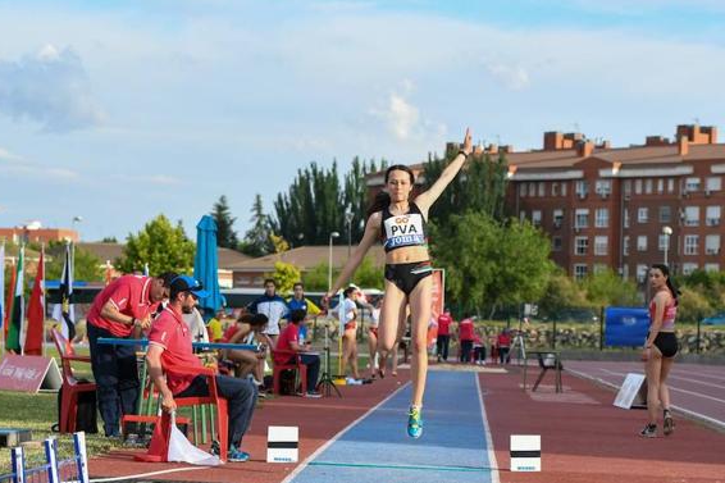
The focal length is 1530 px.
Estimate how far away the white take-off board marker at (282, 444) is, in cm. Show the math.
Edges: (282, 426), (282, 463)
Actual span parallel to the image plane: about 30.5 cm
Apparent span = 463 - 426 = 37 px
Depth = focal length * actual span / apparent span = 1530 * 30.5 / 37 = 1261.2 cm
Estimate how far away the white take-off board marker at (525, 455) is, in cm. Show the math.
Edges: (525, 434), (525, 472)
Actual span parallel to the image plane: about 30.7 cm
Apparent span = 472 - 434 = 38 px
Depth = focal length * actual span / apparent span = 1530 * 30.7 / 38 = 1236.1 cm
